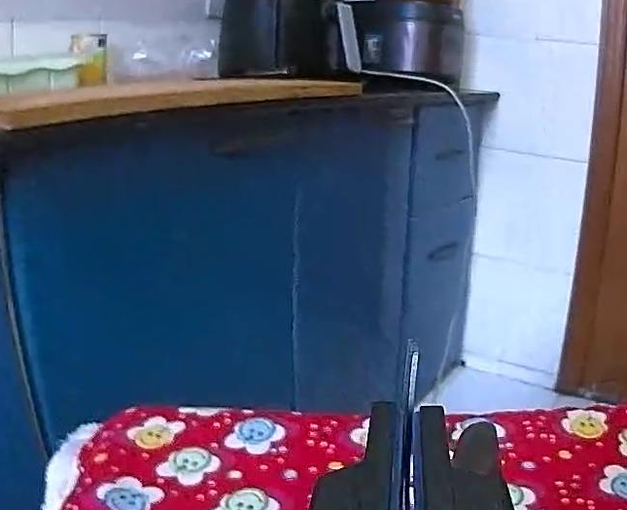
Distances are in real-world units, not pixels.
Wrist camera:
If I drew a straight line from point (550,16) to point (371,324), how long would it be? 0.88 m.
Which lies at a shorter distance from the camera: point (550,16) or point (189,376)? Point (189,376).
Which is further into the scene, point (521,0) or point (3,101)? Point (521,0).
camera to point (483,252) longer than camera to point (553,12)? Yep.
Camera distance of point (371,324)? 1.21 m.
